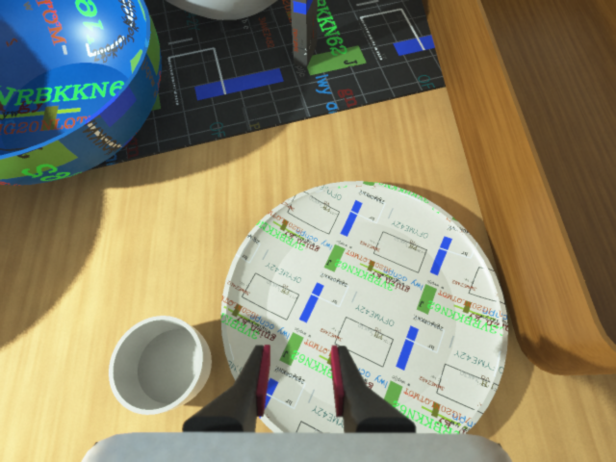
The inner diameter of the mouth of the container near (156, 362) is 4.0 centimeters.
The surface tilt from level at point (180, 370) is 0°.
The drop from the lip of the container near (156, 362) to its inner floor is 2.2 centimeters.
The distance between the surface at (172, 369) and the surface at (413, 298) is 13.5 centimeters.
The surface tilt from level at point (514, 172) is 90°.
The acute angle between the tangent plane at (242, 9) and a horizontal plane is 53°.
